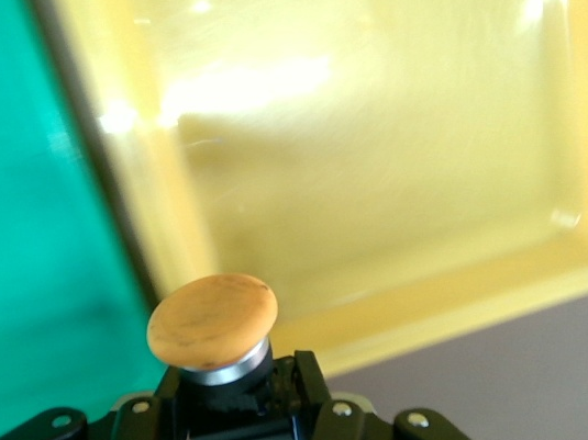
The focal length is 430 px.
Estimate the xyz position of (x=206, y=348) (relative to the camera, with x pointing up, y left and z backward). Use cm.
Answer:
(-3.5, 2.4, -11.6)

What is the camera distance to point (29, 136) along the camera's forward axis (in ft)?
0.663

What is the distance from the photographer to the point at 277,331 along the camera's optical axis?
9.51 inches

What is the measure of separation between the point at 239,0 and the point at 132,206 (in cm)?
11.6

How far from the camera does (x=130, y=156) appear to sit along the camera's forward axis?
188mm

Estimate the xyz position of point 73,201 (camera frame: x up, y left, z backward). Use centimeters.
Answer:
(0.9, 11.2, -21.0)

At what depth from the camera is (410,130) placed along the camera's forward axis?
234 millimetres

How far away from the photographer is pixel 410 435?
103mm

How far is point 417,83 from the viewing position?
0.751 feet

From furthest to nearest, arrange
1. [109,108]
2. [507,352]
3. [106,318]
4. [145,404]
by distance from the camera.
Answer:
[507,352] → [106,318] → [109,108] → [145,404]

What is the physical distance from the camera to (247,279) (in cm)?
13.9

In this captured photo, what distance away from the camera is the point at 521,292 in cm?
24.0

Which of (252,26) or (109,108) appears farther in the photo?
(252,26)

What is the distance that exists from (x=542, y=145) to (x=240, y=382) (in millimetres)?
221

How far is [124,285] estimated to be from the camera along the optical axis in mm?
223

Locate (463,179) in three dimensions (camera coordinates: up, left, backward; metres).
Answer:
(0.023, -0.096, -0.245)

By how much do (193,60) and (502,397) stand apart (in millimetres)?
278

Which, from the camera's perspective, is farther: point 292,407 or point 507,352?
point 507,352

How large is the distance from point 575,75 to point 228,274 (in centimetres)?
22.6

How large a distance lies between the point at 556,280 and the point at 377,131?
0.132 m

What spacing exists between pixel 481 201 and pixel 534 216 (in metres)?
0.037

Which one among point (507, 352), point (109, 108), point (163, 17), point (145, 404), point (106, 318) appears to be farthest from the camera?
point (507, 352)

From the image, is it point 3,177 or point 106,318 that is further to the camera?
point 106,318
